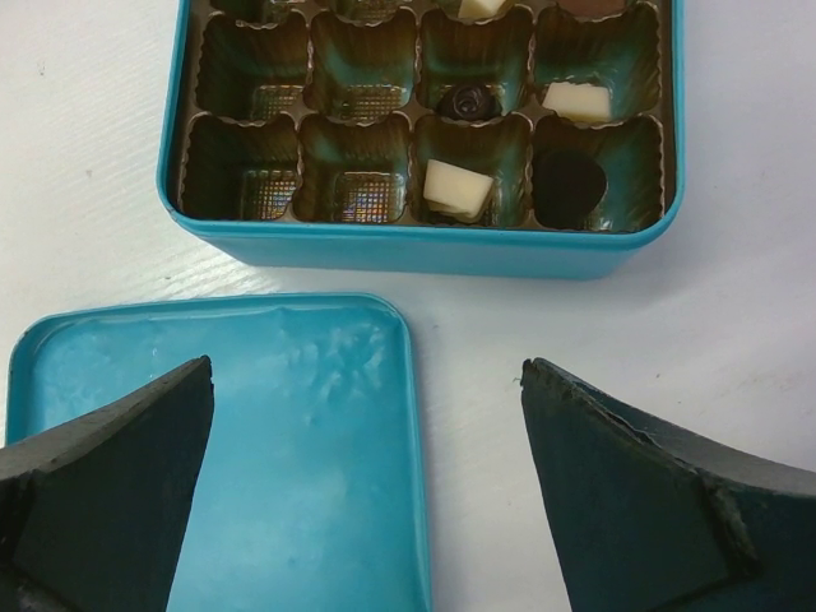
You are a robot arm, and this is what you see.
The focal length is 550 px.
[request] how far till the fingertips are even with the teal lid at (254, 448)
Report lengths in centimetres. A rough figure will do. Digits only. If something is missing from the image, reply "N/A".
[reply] 2
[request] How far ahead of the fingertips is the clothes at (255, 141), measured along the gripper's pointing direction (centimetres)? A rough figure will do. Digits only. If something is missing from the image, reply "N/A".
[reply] N/A
